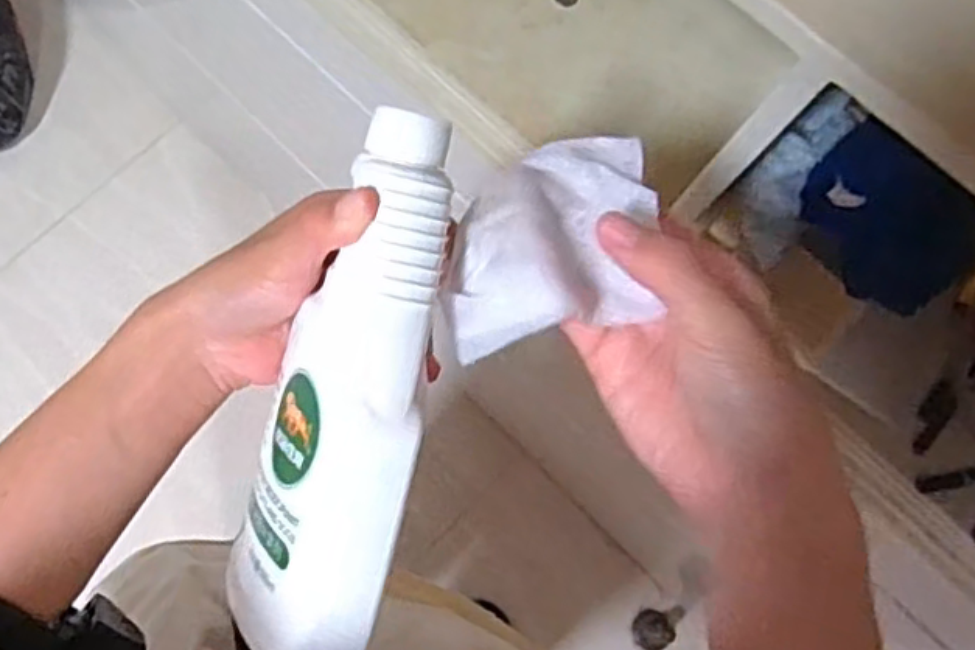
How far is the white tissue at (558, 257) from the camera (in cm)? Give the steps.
Opposite edges: (635, 139), (459, 364)
Physical span ≈ 10.7 cm
Span in pixels = √((635 − 459)² + (364 − 139)²) = 286 px
Focal length ≈ 890 px
Distance from the camera = focal length × physical span / span in pixels = 890 × 10.7 / 286 = 33.3 cm
